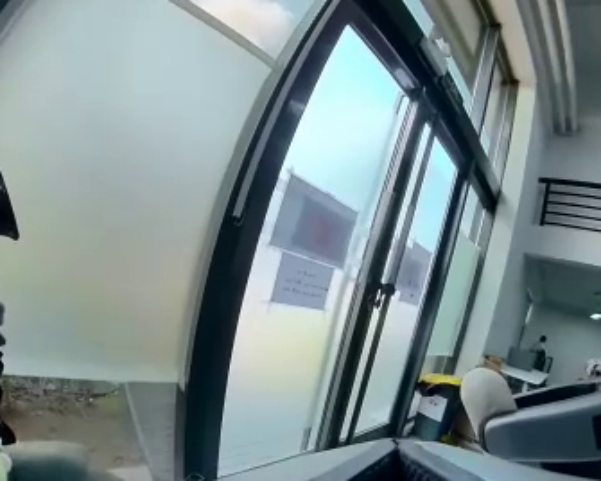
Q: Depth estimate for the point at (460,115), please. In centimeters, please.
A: 173.3 centimeters
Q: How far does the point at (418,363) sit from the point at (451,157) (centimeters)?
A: 165.4 centimeters
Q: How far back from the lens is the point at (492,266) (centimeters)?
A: 235.0 centimeters
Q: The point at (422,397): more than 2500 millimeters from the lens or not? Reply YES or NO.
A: NO
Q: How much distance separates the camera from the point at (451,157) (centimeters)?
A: 190.9 centimeters
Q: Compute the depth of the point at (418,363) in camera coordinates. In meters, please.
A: 1.758 meters
